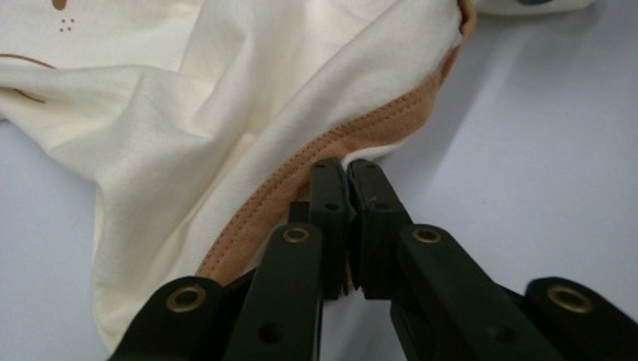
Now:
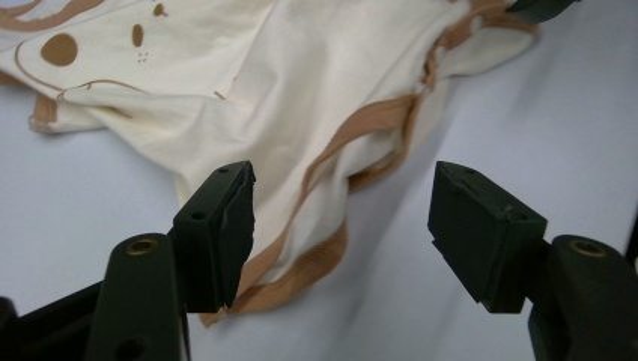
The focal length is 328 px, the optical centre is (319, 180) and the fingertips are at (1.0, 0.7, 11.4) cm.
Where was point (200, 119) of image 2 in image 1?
[135, 99]
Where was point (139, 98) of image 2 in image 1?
[44, 73]
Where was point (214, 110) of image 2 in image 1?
[156, 85]
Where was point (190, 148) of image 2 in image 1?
[114, 143]
